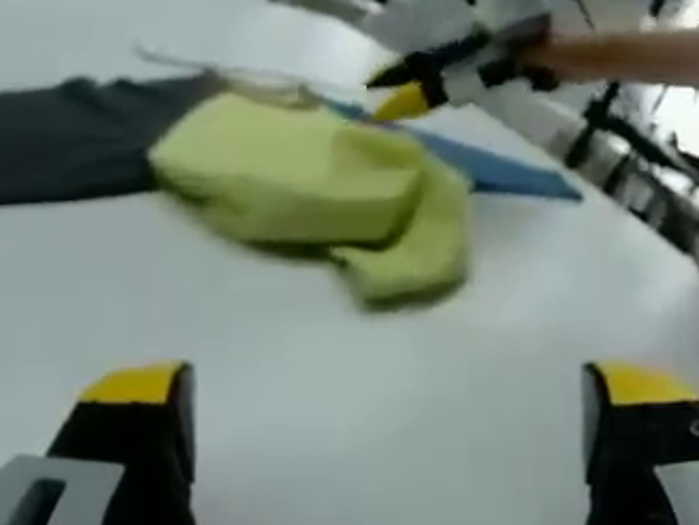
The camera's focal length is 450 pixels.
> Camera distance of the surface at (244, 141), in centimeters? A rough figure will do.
32 cm
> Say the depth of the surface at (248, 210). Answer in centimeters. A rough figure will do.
24 cm
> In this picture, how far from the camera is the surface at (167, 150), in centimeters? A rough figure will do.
26 cm
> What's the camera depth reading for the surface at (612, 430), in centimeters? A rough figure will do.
8 cm
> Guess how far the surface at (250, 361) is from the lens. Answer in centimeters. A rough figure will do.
18 cm
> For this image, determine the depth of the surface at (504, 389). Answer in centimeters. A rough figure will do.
23 cm
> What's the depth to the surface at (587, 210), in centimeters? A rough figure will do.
60 cm
